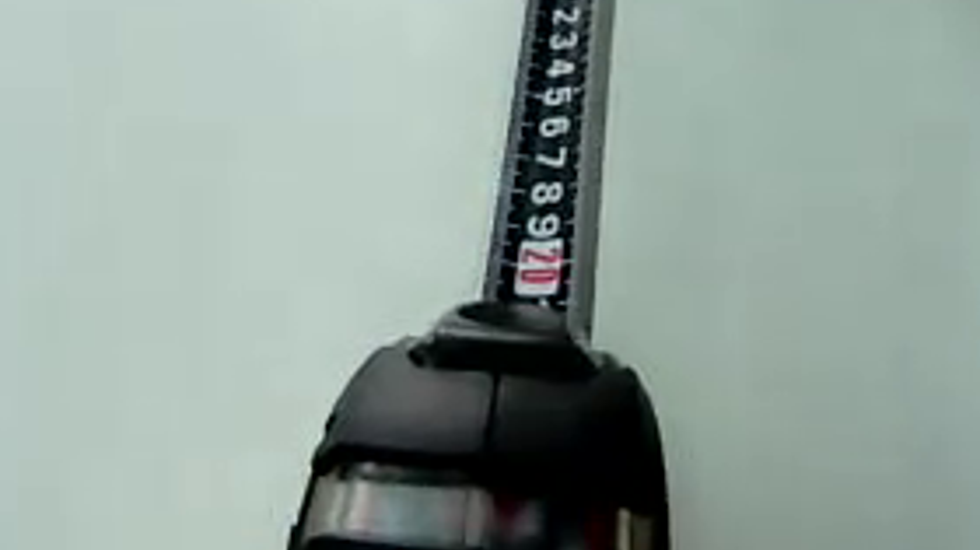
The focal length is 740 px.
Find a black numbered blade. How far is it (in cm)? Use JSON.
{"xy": [547, 190], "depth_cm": 17.8}
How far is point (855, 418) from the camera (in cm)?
15.6
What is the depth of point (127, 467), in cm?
15.1
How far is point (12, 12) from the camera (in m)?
0.226
